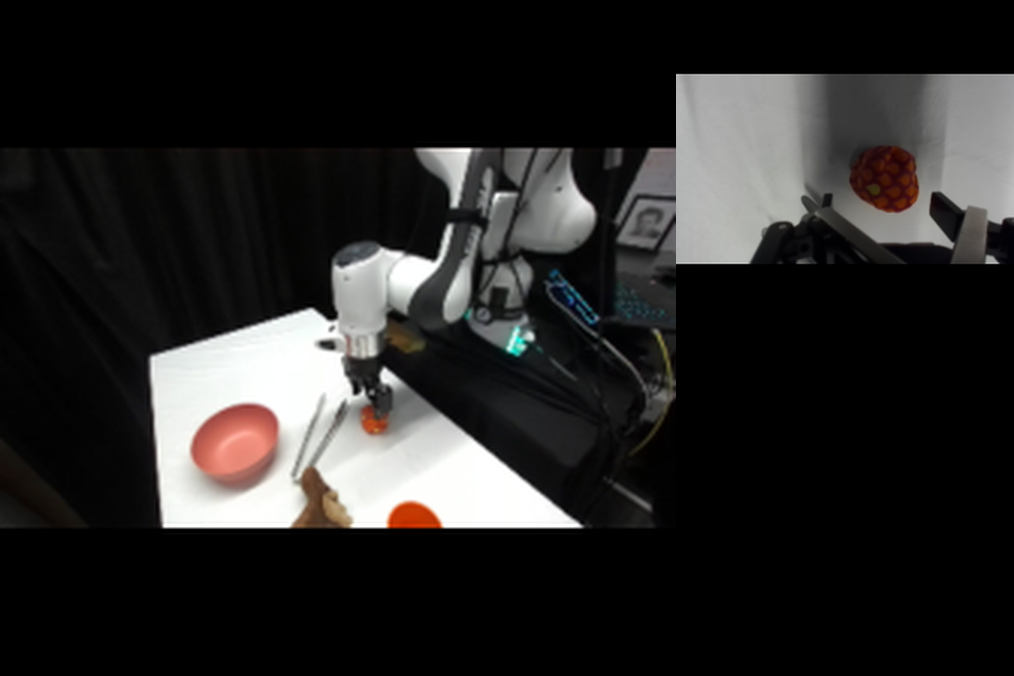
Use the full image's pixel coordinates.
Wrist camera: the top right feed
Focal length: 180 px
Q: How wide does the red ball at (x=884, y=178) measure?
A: 6.1 centimetres
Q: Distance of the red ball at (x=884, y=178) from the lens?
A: 15.6 centimetres
